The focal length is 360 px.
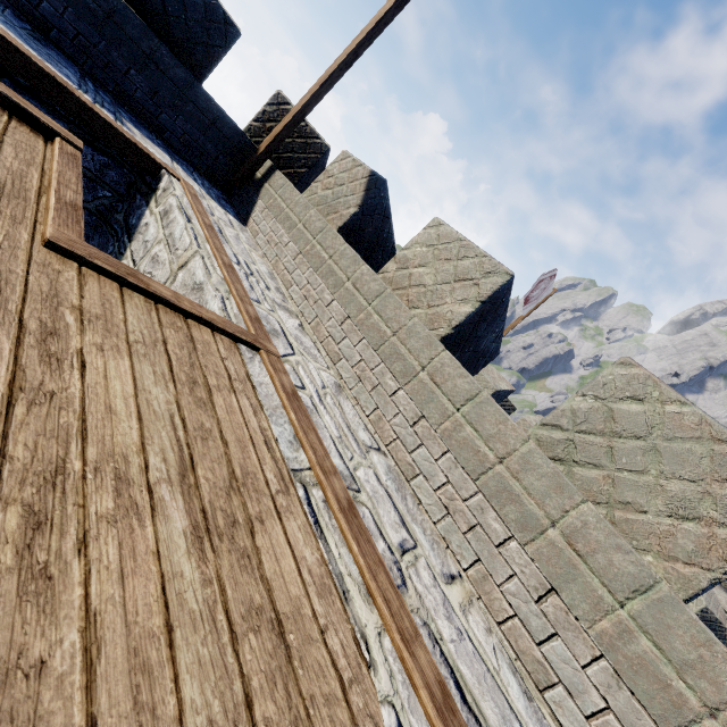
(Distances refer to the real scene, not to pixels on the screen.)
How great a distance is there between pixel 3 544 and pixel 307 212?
5089mm

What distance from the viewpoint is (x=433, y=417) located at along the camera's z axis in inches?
125

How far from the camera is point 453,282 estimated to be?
387 centimetres

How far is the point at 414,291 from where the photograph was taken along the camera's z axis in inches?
161

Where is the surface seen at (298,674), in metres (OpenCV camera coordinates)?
(-0.20, 0.96, 1.12)

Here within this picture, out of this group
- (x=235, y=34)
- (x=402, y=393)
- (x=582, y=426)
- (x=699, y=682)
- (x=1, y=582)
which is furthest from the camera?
(x=235, y=34)

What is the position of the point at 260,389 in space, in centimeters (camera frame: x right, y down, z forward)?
(-64, 16, 228)

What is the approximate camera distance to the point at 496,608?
247 cm

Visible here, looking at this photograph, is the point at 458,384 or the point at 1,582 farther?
the point at 458,384

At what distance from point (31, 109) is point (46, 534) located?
294cm

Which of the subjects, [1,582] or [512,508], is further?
[512,508]

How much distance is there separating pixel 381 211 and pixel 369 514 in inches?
174

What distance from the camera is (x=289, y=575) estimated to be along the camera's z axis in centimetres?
138

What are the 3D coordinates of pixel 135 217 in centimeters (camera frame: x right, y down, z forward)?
(-278, -178, 444)

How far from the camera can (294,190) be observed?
18.3 feet

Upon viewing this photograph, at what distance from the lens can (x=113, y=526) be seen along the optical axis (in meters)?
1.01

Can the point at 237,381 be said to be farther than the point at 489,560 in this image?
No

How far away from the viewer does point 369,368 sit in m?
3.71

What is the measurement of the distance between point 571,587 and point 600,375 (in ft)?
5.11

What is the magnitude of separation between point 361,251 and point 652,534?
4.73 metres

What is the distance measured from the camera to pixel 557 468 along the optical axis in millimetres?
2572

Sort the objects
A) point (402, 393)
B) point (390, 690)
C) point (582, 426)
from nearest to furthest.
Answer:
point (390, 690), point (582, 426), point (402, 393)

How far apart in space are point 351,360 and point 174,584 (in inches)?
116
